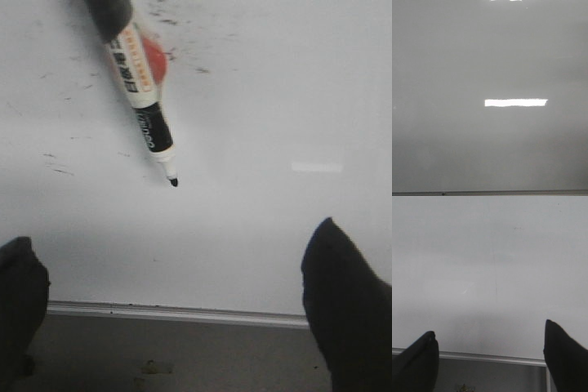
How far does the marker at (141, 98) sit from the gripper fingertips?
11.2cm

